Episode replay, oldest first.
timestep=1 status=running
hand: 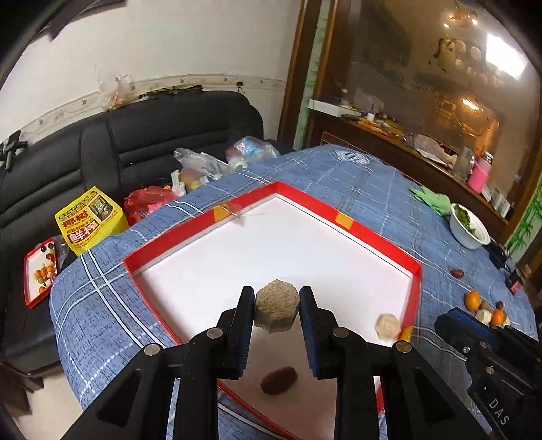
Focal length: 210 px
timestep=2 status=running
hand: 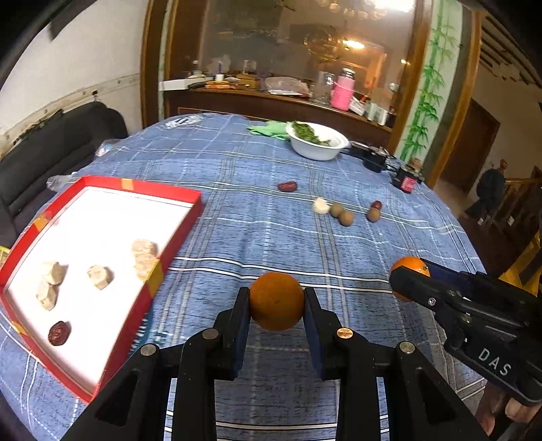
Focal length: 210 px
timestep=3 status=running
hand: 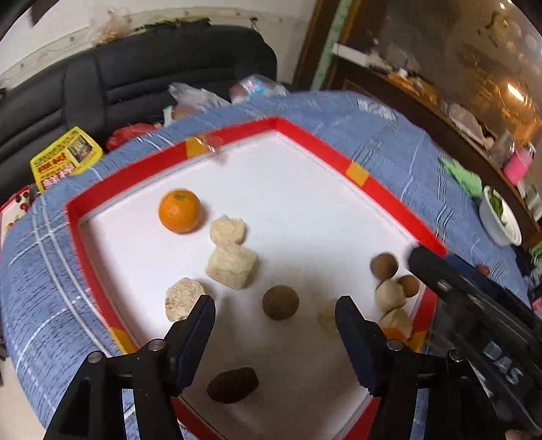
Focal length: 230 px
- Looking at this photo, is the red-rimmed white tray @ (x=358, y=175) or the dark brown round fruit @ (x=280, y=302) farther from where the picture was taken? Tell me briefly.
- The red-rimmed white tray is farther.
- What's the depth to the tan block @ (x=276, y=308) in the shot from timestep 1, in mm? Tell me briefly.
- Its depth is about 108 mm.
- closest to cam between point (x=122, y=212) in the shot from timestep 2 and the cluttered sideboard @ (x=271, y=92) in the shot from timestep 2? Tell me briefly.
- Going with point (x=122, y=212) in the shot from timestep 2.
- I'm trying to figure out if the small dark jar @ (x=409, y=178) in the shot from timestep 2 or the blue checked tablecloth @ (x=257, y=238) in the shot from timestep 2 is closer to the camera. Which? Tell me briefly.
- It looks like the blue checked tablecloth is nearer.
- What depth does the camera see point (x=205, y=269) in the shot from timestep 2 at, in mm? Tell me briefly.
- About 202 mm from the camera.
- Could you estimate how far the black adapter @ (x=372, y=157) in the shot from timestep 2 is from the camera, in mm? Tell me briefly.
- Roughly 446 mm.
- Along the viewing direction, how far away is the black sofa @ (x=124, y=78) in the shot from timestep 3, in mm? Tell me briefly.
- The black sofa @ (x=124, y=78) in the shot from timestep 3 sits about 642 mm away.
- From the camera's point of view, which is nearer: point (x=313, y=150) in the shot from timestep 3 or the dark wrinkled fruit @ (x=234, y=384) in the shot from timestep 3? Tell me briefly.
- The dark wrinkled fruit @ (x=234, y=384) in the shot from timestep 3 is the nearer one.
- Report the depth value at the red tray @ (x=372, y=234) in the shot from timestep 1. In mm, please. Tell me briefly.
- It's 272 mm away.
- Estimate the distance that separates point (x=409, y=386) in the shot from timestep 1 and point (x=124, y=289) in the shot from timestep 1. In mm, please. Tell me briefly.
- 231 mm
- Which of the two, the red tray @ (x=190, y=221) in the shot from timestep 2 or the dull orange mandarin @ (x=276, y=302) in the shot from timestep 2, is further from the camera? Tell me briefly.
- the red tray
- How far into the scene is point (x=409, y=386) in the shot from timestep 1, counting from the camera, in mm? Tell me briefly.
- Somewhere near 45 mm.
